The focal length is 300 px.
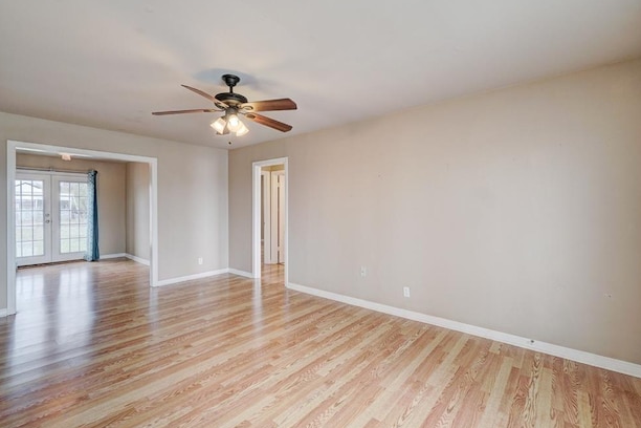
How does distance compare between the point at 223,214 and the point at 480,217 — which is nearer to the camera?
the point at 480,217

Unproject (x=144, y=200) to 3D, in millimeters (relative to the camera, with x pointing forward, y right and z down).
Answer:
(7217, -4305, -321)

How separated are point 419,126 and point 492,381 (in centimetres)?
261

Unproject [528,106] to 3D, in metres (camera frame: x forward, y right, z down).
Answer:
(2.81, 1.96, -1.02)

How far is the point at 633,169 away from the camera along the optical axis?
239 cm

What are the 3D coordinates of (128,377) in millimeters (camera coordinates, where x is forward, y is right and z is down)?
(2356, -1523, 1290)

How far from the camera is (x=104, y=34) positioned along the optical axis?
1.98 m

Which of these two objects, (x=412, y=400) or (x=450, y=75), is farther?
(x=450, y=75)

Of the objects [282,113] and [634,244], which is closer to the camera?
[634,244]

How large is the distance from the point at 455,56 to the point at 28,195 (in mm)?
8625

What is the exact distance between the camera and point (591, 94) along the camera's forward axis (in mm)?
2539

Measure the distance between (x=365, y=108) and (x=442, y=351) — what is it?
2702 millimetres

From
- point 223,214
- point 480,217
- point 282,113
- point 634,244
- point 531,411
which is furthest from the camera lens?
point 223,214

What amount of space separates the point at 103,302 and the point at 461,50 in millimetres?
5189

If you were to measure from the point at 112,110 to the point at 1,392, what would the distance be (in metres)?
2.90

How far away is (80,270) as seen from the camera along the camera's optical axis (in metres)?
6.28

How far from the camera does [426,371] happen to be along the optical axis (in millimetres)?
2473

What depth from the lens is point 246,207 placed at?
5704 millimetres

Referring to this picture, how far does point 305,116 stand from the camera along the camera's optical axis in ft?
12.6

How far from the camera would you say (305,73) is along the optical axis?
2.60 meters

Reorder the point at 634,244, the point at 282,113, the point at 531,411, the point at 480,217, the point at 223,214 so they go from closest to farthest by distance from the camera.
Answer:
the point at 531,411, the point at 634,244, the point at 480,217, the point at 282,113, the point at 223,214

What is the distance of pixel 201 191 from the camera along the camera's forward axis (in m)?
5.69

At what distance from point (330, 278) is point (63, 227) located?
6.83 metres
